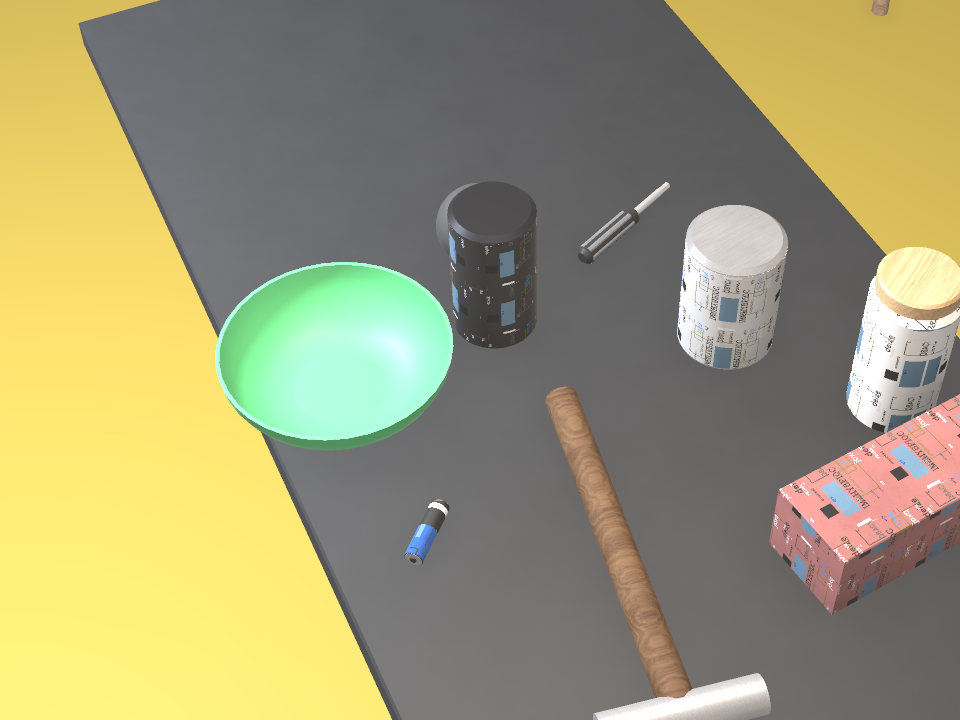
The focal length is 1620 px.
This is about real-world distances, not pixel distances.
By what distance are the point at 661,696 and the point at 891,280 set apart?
32.4 centimetres

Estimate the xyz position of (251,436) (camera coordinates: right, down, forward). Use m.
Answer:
(-0.316, 0.106, 2.237)

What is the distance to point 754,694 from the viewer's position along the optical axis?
3.366ft

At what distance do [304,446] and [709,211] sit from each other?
34.4cm

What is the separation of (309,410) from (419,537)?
15.2 centimetres

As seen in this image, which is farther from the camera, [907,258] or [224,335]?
[224,335]

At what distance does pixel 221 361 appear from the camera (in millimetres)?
1198

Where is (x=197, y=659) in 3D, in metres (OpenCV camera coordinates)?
(-0.350, 0.371, 2.005)

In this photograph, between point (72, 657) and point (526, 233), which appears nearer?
point (526, 233)

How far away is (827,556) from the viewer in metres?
1.062

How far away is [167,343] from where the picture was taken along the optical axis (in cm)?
235.5

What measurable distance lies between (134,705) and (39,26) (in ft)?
4.592

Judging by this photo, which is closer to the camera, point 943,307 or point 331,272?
point 943,307

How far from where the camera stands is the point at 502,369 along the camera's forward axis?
124.5 centimetres

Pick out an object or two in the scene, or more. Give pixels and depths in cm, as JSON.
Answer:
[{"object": "hammer", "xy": [641, 593], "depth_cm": 107.8}, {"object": "screwdriver", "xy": [615, 229], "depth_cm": 132.1}]

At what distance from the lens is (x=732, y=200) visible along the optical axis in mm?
1362

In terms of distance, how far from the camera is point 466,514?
1.156 m

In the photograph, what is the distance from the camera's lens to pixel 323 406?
122.1cm
